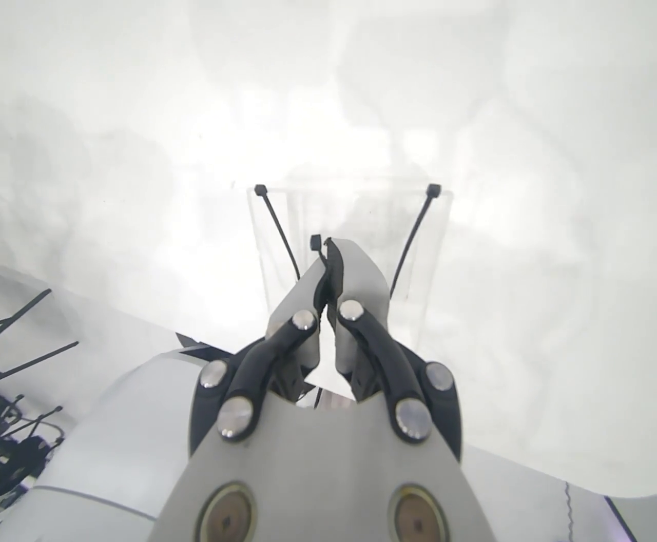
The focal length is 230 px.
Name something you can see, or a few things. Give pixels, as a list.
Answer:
- black zip tie [316,242]
- clear plastic stand [441,248]

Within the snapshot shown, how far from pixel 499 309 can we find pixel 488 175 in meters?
0.091

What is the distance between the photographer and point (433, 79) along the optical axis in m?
0.112

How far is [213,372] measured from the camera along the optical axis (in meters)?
0.070

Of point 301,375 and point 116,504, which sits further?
point 116,504

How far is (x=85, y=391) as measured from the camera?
6.789ft

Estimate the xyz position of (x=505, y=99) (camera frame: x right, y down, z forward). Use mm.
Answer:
(77, -74, 109)

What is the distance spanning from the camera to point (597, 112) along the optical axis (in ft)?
0.344

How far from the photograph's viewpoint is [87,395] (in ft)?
6.978

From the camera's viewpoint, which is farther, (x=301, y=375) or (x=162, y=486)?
(x=162, y=486)

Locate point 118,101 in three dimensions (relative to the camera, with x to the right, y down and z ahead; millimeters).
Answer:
(-144, -99, 147)

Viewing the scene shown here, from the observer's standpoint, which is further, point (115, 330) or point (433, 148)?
point (115, 330)

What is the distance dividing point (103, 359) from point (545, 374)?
2.491 meters

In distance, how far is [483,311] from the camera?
160mm

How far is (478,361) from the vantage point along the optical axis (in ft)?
0.591

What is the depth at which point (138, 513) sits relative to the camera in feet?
0.948

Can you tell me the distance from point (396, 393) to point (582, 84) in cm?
15.2

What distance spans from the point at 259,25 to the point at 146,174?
0.421 ft
